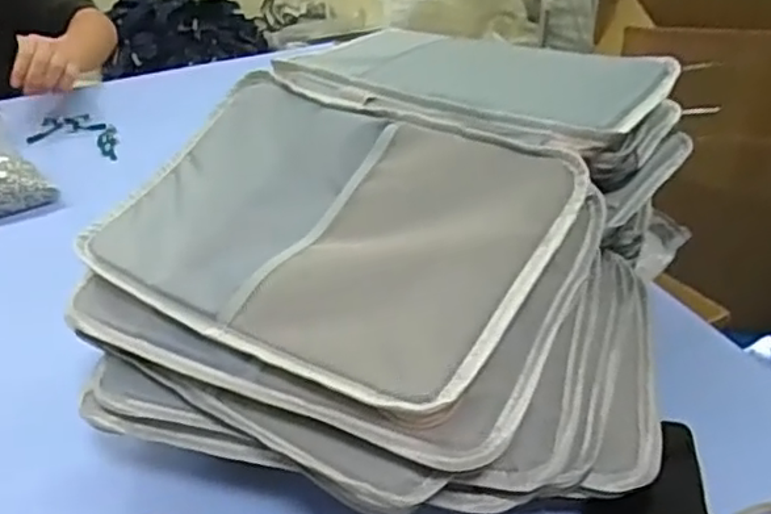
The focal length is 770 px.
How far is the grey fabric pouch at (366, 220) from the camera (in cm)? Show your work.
Edge pixels: (79, 249), (588, 184)
Physical size ≈ 34.2 cm
Size in the image = √((588 − 79)² + (249 − 184)²) = 513 px
Distance from the camera = focal length × physical size / size in the image = 770 × 34.2 / 513 = 51.3 cm
